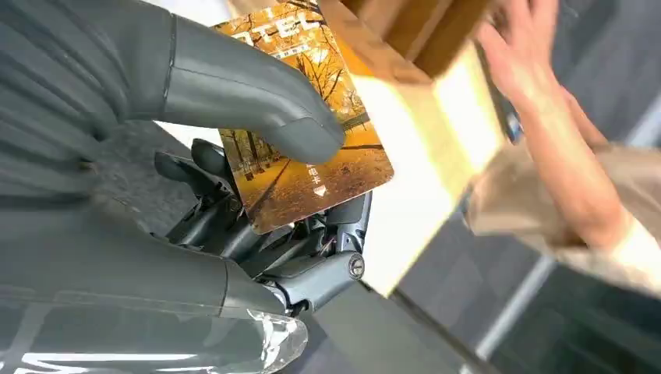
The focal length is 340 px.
How far does the camera sit from pixel column 391, row 94?
47.0 centimeters

